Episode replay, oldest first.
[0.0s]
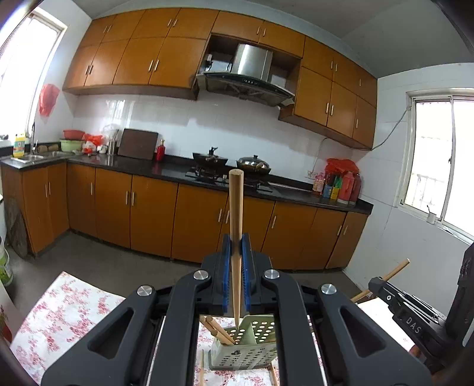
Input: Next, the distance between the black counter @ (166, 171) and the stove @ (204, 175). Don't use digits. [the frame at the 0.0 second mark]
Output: Thirty-two centimetres.
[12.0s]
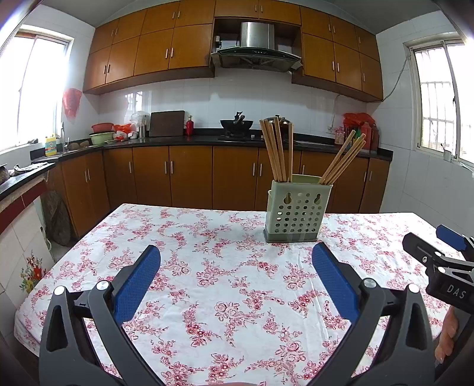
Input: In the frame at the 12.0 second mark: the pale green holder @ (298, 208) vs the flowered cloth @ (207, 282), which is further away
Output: The pale green holder.
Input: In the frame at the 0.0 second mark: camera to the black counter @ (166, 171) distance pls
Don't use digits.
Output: One hundred thirty-nine centimetres.
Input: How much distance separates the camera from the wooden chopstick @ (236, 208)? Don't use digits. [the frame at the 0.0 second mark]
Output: Ten centimetres.
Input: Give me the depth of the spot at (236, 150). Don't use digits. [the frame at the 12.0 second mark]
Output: One hundred forty-five centimetres.
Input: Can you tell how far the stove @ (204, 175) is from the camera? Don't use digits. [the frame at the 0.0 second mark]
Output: One hundred forty-nine centimetres.
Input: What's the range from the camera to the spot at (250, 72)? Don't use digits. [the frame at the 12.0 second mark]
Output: One hundred seventy-two centimetres.
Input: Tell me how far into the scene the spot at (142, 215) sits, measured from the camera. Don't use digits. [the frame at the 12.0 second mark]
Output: Forty-seven centimetres.
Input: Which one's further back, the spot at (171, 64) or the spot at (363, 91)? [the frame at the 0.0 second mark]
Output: The spot at (363, 91).
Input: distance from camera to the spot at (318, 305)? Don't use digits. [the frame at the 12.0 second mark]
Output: Twenty-two centimetres.
